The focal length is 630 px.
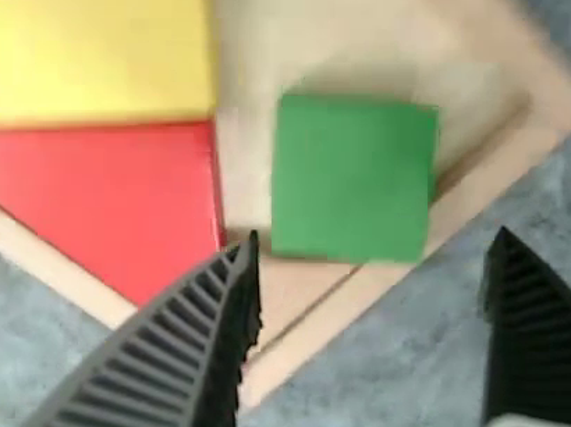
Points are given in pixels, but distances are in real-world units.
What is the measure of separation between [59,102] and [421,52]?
7.8 cm

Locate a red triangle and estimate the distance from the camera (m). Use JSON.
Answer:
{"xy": [78, 202], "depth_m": 0.148}

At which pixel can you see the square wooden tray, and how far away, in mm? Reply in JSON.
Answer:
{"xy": [549, 99], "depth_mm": 132}

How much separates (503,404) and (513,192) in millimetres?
75

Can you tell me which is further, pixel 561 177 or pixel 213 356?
pixel 561 177

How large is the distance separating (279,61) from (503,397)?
8.3 cm

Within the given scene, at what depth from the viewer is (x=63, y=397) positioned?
0.298 ft

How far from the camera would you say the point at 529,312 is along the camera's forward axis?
0.10 meters

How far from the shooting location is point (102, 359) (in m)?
0.10

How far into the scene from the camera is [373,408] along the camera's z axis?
0.19 meters

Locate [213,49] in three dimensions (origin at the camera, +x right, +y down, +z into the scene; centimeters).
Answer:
(-1.5, -3.5, 13.2)

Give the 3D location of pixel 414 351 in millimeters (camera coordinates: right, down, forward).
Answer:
(36, 38, 175)

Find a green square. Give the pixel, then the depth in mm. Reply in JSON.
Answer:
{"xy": [354, 175], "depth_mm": 139}

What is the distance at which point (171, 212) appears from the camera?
5.83 inches

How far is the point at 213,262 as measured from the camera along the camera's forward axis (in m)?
0.12

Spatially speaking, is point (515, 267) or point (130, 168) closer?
point (515, 267)

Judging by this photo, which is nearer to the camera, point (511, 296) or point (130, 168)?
point (511, 296)

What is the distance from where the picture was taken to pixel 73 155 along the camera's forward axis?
14.3 centimetres

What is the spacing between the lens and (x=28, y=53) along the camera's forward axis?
132 mm

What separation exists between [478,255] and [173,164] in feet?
0.26
